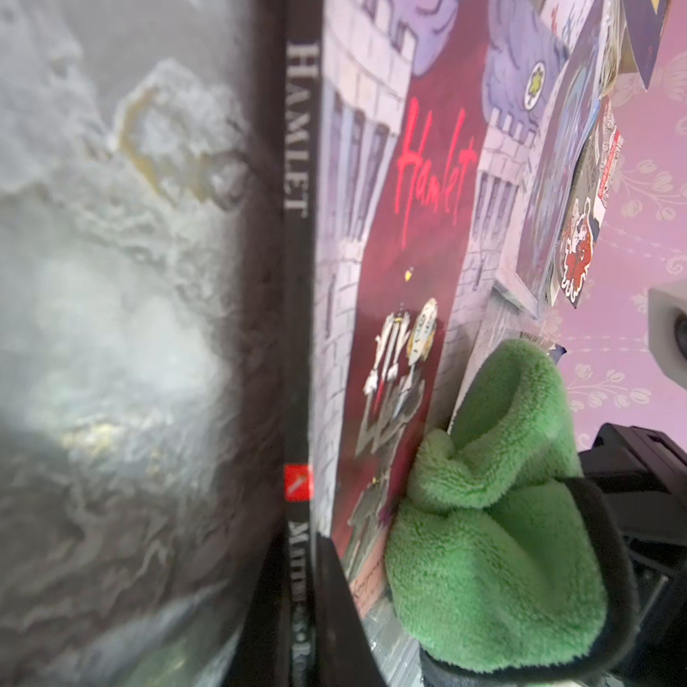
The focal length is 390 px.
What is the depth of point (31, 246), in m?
0.041
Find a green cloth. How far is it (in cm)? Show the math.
Location: (489, 556)
Opposite edges: (391, 530), (571, 495)
Size in pixels = √((571 − 391)² + (530 − 495)²) = 183 px
Real size ≈ 6.5 cm
Depth = focal length × real size ÷ size in pixels = 390 × 6.5 ÷ 183 = 13.9 cm
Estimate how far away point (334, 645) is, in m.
0.062
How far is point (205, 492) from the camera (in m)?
0.071
